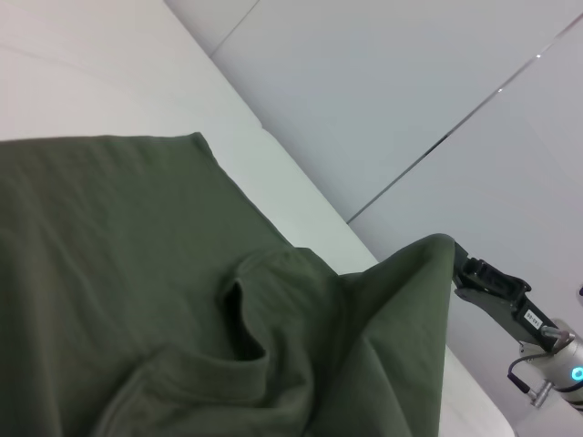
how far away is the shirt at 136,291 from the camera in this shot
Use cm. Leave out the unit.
34.5
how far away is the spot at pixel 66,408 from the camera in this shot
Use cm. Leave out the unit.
24.8
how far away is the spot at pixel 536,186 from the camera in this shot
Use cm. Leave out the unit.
83.0
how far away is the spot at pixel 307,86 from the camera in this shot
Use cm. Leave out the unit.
95.2
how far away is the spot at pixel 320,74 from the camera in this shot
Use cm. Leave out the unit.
94.3
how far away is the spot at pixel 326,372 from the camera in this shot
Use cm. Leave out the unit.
43.4
